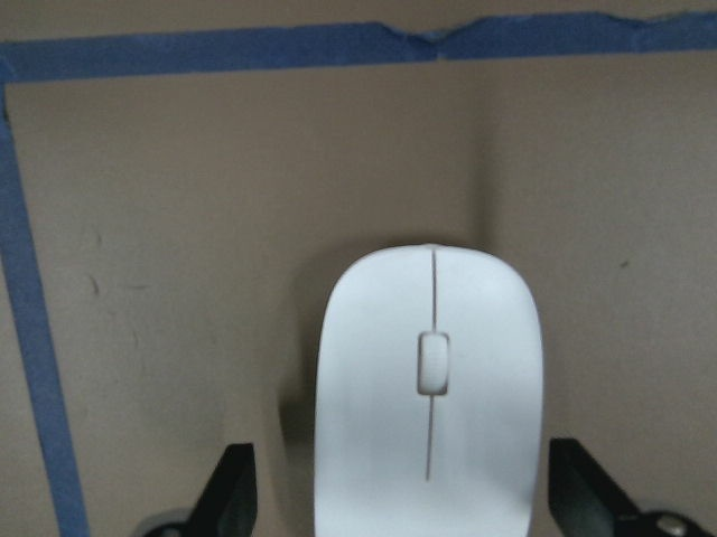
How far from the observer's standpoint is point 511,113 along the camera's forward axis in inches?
5.29

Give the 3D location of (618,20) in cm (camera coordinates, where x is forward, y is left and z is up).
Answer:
(12.9, -6.4, 6.2)

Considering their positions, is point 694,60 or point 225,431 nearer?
point 694,60

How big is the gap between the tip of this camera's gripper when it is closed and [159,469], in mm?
74

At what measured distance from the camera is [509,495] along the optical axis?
0.447 ft

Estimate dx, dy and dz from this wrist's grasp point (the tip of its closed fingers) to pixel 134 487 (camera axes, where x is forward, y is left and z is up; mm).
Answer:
(3, 82, -11)

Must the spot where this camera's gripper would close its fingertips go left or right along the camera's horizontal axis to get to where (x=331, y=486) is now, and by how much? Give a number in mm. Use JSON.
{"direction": "left", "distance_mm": 19}

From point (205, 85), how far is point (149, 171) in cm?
2.7

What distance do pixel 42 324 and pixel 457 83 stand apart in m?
0.13

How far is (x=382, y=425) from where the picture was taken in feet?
0.43

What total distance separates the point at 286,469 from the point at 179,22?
129 mm

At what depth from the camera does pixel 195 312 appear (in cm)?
14.8

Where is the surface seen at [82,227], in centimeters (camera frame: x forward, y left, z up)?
(14.3, 7.6, 1.1)

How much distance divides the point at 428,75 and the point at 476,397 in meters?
0.08

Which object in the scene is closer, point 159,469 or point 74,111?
point 74,111

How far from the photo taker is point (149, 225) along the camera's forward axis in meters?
0.14

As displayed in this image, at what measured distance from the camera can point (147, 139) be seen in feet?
0.45

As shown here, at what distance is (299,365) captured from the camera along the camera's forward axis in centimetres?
15.2

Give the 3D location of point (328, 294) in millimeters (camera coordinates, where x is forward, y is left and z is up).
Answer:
(147, 9, -7)

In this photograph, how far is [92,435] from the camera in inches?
6.23

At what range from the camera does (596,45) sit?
0.13 meters

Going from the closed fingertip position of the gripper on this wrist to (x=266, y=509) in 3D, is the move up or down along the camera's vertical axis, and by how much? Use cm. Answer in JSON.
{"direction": "down", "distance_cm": 1.9}

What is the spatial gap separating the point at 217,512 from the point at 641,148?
13.6cm

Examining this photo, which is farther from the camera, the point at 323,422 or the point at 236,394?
the point at 236,394

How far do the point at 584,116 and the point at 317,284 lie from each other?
8.3 cm
